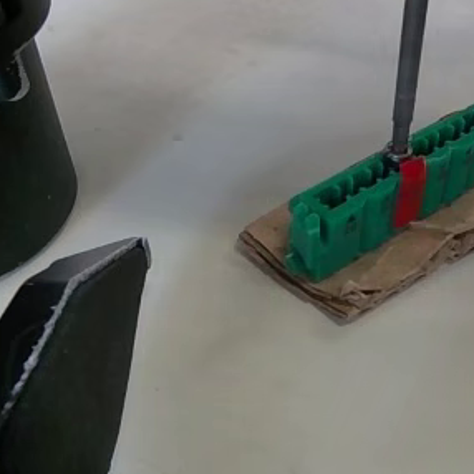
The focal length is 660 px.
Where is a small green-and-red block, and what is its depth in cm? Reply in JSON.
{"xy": [358, 207], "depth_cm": 10.6}
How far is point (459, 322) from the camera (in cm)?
10.9
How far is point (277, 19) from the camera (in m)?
0.179
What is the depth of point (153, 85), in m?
0.154
